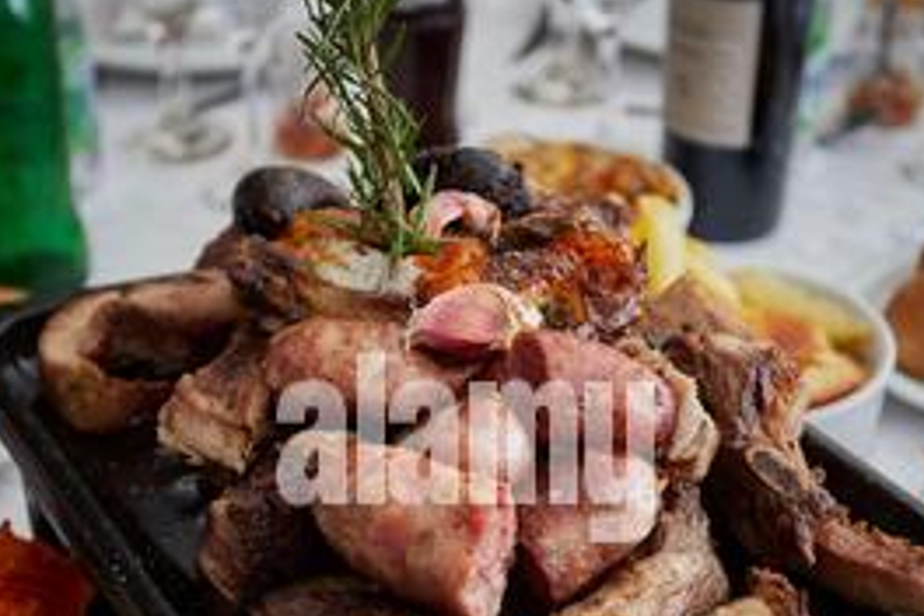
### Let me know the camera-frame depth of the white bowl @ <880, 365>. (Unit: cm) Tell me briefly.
Roughly 115.9 centimetres.

